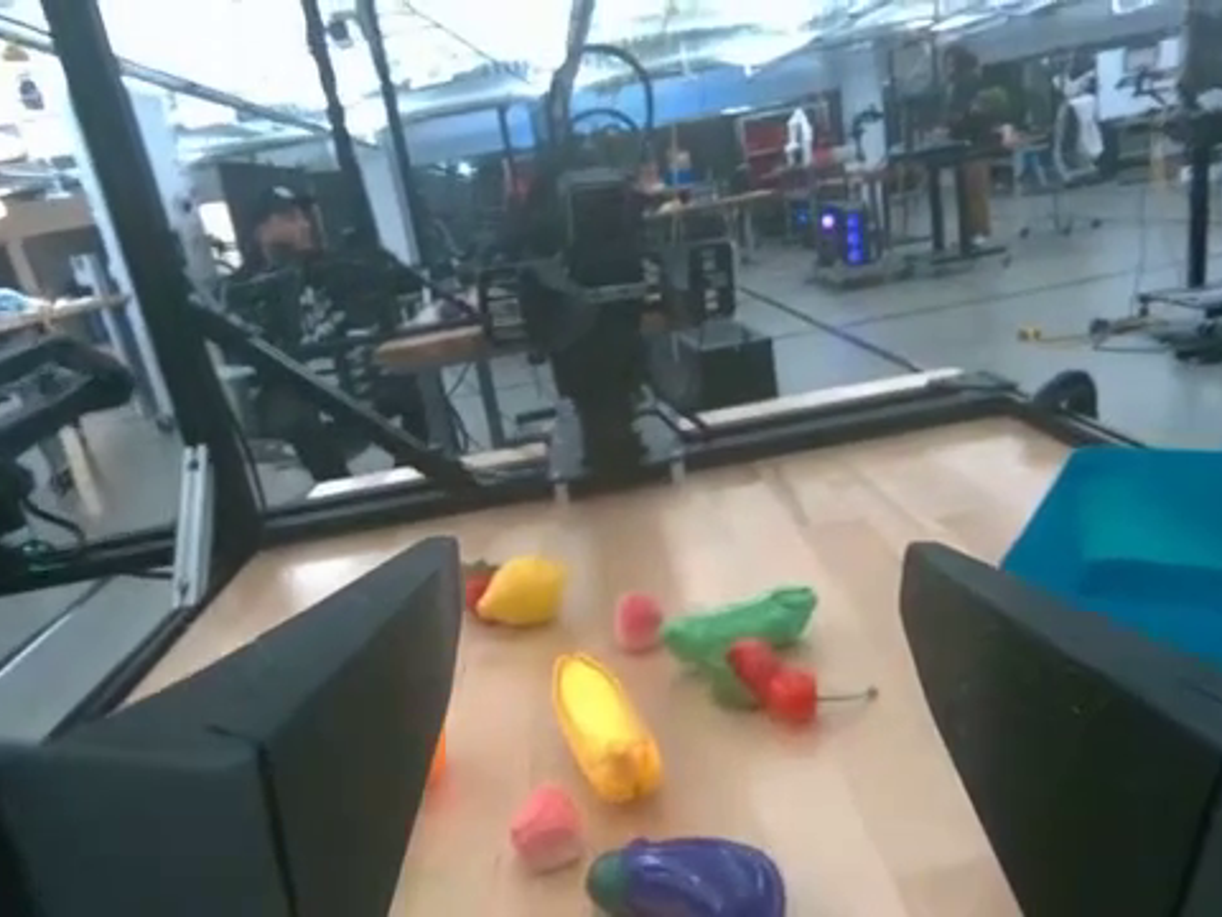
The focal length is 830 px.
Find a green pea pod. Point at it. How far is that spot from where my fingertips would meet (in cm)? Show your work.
Where the fingertips would meet: pixel (688, 598), depth ≈ 10.9 cm
Green pea pod: pixel (770, 620), depth ≈ 45.7 cm
Ahead = object depth − fingertip depth = 45.7 − 10.9 = 34.8 cm
Right of the fingertips ≈ 7.9 cm
Down from the fingertips ≈ 7.1 cm
Total distance = √(ahead² + right² + down²) = √(34.8² + 7.9² + 7.1²) = 36.4 cm
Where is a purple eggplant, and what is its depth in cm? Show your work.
Location: (691, 877)
Edge pixels: (589, 877), (780, 877)
Size in pixels = 780 − 589 = 191 px
Real size ≈ 7.2 cm
Depth = focal length × real size / size in pixels = 830 × 7.2 / 191 = 31.3 cm
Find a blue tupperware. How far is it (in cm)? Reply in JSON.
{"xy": [1200, 546], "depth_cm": 46.3}
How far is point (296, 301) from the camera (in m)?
2.190
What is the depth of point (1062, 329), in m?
3.985
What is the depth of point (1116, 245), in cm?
462.1
